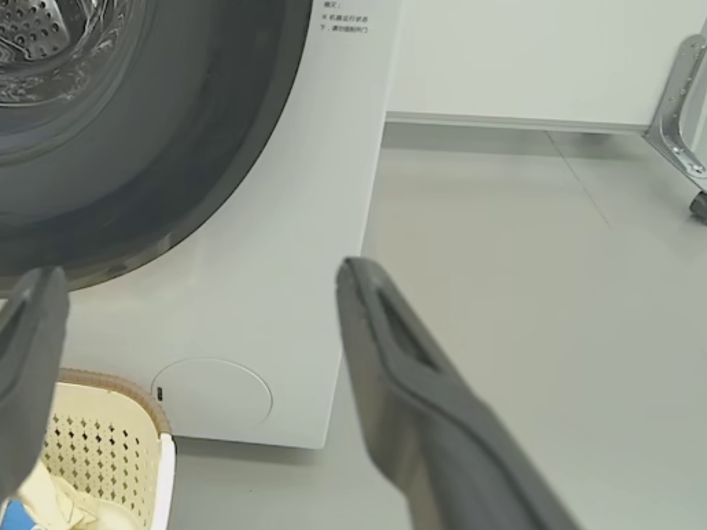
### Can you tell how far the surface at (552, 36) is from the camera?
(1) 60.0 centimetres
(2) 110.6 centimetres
(2)

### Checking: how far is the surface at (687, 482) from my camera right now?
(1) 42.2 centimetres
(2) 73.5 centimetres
(2)

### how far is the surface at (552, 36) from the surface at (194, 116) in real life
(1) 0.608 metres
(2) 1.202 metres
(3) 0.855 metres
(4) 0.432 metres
(3)

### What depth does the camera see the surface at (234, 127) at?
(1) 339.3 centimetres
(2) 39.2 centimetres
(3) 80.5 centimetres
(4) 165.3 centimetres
(2)

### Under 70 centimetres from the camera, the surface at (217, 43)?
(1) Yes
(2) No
(1)

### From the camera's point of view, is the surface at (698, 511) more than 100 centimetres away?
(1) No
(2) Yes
(1)

